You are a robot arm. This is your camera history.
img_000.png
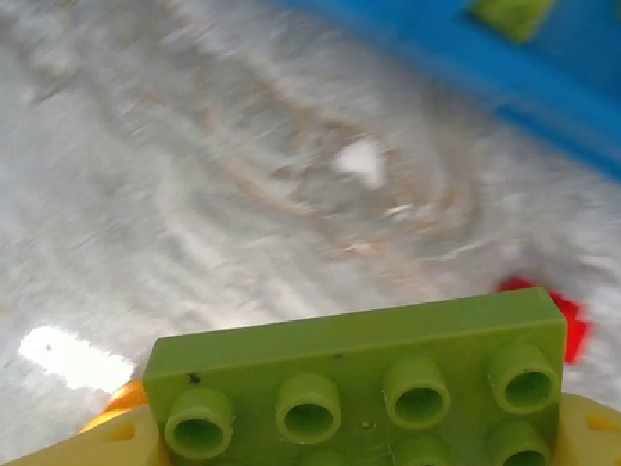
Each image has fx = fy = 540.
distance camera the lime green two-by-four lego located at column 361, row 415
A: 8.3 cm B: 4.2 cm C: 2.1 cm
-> A
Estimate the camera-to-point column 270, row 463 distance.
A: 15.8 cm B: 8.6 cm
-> B
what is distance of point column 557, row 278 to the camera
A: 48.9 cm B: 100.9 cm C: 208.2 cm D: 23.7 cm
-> D
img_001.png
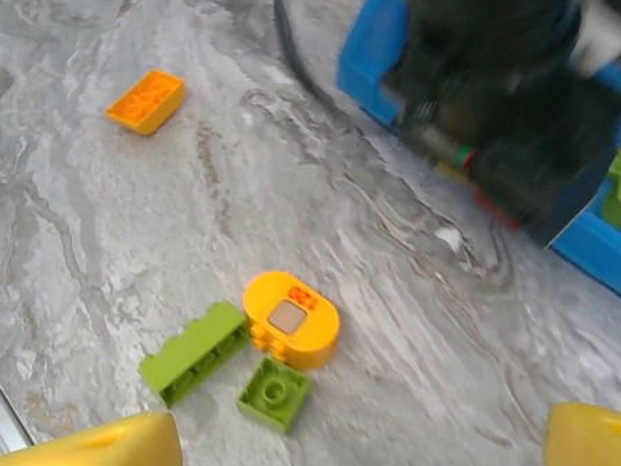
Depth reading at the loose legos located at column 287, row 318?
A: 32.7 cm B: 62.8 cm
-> A
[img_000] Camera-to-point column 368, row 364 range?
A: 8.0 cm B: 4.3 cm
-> A
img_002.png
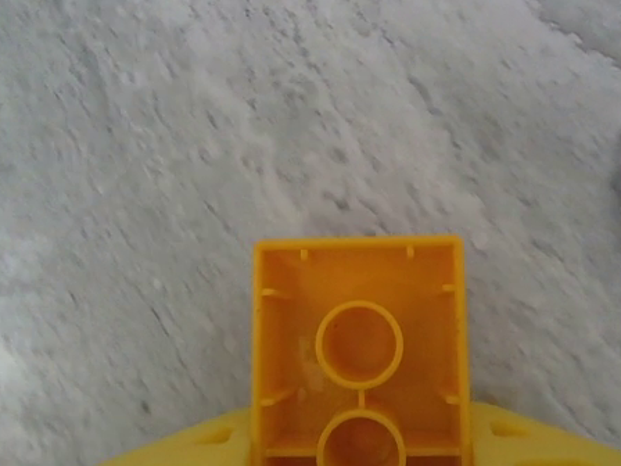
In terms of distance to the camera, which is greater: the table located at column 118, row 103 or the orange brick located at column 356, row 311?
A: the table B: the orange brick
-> A
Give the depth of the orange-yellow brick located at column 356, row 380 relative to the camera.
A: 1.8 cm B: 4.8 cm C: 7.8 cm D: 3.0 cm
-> C
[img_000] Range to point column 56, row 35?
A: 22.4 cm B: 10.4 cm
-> A
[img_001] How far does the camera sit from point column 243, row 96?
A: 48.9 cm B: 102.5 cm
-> A
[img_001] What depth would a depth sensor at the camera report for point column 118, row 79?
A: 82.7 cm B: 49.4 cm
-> B
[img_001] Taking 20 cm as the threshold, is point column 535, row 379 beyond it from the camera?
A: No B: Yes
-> B
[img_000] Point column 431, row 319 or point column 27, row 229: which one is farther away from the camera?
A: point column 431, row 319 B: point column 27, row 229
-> B
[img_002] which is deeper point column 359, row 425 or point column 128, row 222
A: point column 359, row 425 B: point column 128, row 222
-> B
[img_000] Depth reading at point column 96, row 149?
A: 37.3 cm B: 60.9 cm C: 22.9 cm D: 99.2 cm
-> C
